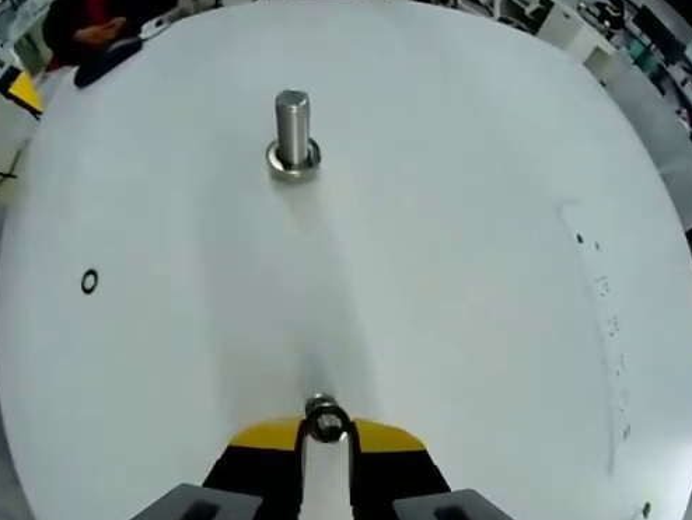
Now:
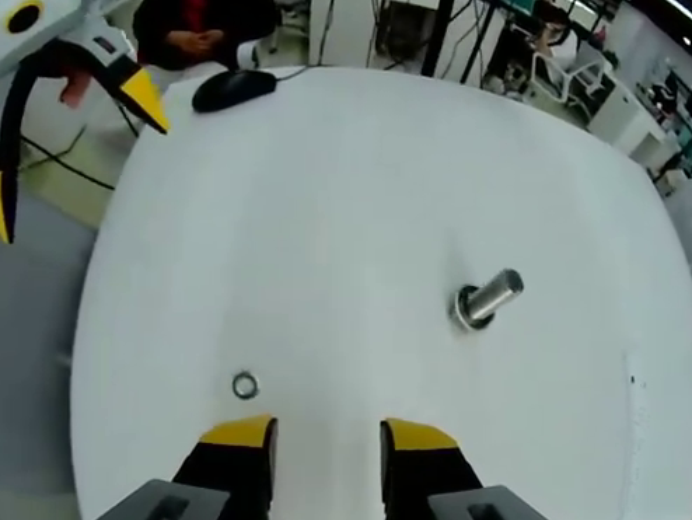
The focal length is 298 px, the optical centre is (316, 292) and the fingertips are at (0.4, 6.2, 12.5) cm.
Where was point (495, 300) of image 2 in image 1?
[293, 127]
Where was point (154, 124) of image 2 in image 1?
[33, 109]
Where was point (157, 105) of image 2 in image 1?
[35, 94]
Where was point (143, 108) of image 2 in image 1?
[24, 100]
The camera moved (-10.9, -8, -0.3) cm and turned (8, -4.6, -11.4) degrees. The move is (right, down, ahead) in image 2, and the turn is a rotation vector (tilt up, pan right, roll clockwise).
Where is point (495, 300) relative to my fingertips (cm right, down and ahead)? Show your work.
Match in image 1: (293, 127)
Lens distortion: too large to triangulate
Estimated depth ~ 16.6 cm
Right of the camera ~ 11.4 cm
Down from the camera ~ 0.5 cm
Offset = (right, down, depth) - fingertips = (11.4, 0.5, 16.6) - (0.4, 6.2, 12.5) = (11.0, -5.7, 4.1) cm
Between the fingers? no
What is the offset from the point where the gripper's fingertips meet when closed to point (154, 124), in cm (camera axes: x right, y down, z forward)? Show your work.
Match in image 1: (33, 109)
Lens distortion: too large to triangulate
Estimated depth ~ 14.5 cm
Right of the camera ~ -10.2 cm
Down from the camera ~ -10.6 cm
Offset = (right, down, depth) - fingertips = (-10.2, -10.6, 14.5) - (0.4, 6.2, 12.5) = (-10.6, -16.8, 2.0) cm
Between the fingers? no
